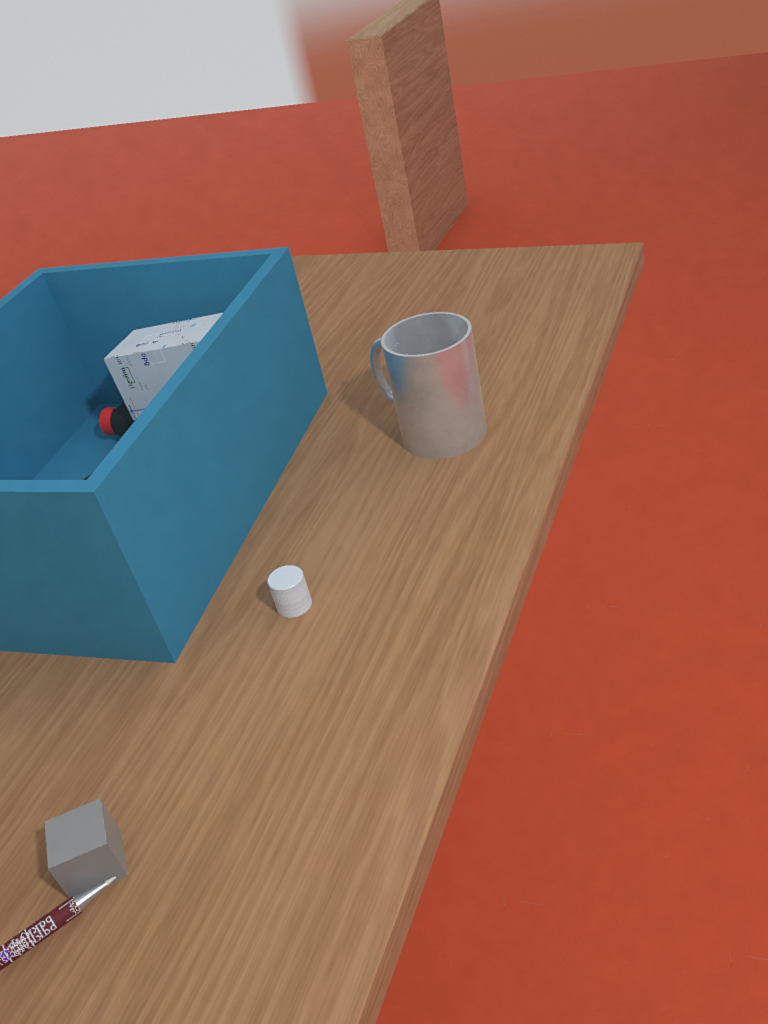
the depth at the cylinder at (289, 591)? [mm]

735 mm

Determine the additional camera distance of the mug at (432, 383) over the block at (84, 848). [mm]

270 mm

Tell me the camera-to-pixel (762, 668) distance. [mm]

1552 mm

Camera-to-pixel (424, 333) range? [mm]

898 mm

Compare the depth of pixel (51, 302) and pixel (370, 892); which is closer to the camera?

pixel (370, 892)

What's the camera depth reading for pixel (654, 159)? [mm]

3494 mm

